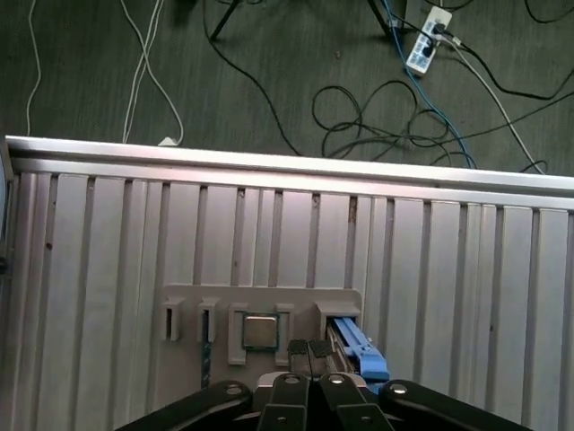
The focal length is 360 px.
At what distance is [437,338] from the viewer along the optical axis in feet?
1.239

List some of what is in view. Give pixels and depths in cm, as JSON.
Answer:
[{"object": "chip", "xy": [261, 331], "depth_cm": 35.3}]

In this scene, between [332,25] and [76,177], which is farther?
[332,25]

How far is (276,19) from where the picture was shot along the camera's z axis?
4.057 ft

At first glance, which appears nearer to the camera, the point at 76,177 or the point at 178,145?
the point at 76,177

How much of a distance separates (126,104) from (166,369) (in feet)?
3.614

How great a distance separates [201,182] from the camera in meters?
0.379

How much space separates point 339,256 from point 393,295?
7.1cm

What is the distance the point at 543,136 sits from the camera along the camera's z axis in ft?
4.100

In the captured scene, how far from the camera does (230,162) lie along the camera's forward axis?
378mm

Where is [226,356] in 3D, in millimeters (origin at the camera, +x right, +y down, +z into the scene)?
(-60, 141, 364)

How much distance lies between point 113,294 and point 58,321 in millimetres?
65

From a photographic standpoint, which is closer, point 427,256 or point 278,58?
point 427,256

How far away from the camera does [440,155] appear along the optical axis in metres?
1.232

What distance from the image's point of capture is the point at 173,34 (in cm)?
123.1

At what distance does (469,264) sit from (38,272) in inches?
18.13

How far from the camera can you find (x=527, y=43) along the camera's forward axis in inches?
49.31

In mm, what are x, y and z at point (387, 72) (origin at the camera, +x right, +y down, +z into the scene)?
(360, -515, 1238)
